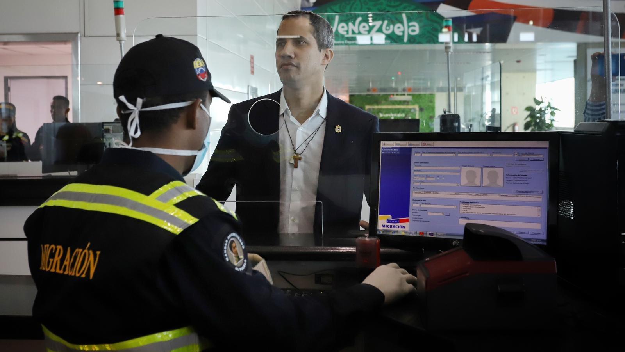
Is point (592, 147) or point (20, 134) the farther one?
point (20, 134)

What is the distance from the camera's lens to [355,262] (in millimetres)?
1603

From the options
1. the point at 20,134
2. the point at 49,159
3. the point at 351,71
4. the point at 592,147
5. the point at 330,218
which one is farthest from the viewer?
the point at 20,134

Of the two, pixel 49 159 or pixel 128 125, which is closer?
pixel 128 125

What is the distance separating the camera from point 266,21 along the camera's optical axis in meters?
2.43

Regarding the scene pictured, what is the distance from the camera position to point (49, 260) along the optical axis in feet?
3.03

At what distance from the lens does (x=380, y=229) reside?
5.14ft

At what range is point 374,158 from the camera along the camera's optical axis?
62.2 inches

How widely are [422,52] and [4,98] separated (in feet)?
23.4

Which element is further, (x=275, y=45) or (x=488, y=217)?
(x=275, y=45)

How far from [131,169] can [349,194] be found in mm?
1318

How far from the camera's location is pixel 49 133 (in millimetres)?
3350

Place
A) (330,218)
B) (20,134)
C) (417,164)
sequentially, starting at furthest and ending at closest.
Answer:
1. (20,134)
2. (330,218)
3. (417,164)

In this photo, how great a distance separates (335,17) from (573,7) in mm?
1061

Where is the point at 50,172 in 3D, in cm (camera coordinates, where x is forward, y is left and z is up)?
(332, 163, 2)

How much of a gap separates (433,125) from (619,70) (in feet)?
5.66

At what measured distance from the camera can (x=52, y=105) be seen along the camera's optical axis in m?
4.51

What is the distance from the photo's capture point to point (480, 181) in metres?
1.47

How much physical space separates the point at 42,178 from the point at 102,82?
1511mm

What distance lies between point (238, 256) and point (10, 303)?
3068 millimetres

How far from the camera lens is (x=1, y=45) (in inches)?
226

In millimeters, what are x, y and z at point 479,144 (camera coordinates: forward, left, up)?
(1478, -461, 88)

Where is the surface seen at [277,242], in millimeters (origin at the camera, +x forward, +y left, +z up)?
(1764, 117, -221)
